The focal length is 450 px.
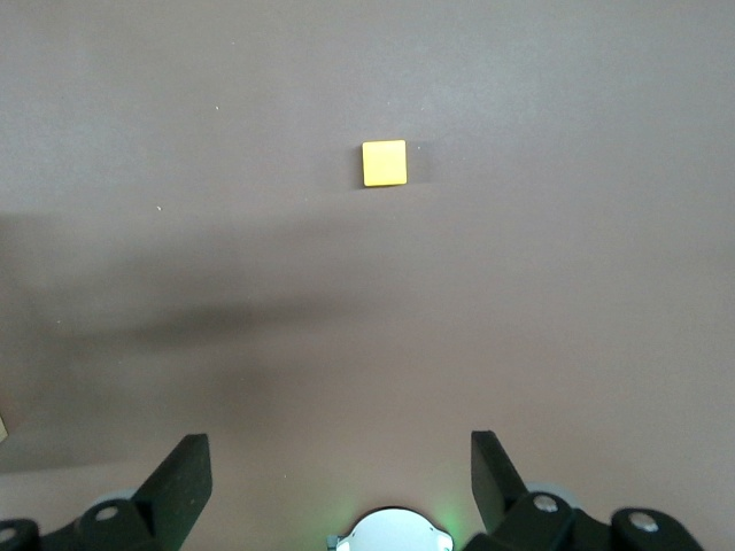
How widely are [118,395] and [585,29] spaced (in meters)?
0.790

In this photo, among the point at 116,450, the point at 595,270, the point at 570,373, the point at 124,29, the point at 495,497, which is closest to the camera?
the point at 495,497

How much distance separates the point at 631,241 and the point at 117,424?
30.68 inches

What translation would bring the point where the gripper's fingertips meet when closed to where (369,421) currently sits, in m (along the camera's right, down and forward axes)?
(0.009, 0.155, 0.496)

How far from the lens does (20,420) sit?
26.15 inches

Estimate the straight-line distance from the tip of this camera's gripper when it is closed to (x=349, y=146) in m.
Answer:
0.450

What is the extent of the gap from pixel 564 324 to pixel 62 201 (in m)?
0.693

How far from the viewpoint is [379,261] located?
1.949 feet

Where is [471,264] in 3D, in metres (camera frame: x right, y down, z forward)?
(0.135, -0.017, 0.595)

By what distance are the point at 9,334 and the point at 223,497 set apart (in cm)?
39.4

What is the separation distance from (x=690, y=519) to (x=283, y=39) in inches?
36.47

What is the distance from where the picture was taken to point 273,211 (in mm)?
577

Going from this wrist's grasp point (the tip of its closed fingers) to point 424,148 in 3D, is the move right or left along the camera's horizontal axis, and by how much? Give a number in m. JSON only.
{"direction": "right", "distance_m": 0.078}

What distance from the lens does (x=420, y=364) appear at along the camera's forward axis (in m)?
0.634

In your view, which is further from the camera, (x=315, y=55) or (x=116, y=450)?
(x=116, y=450)

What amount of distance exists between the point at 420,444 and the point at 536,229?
14.10 inches

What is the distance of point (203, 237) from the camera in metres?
0.587

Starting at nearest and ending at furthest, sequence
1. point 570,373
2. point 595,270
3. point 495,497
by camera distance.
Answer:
point 495,497, point 595,270, point 570,373

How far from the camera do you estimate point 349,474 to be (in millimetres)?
685

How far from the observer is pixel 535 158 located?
55.7cm

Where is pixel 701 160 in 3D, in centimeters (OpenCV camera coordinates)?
(41.8, -14.8, 55.6)

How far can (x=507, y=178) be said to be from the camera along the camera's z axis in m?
0.564

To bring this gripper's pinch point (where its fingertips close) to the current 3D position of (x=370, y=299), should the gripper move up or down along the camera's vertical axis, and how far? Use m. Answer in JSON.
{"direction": "up", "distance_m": 0.030}

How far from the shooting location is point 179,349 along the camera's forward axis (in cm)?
63.1

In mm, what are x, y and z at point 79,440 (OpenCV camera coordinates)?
(-444, 249, 673)

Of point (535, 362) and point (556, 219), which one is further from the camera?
point (535, 362)

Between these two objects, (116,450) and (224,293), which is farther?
(116,450)
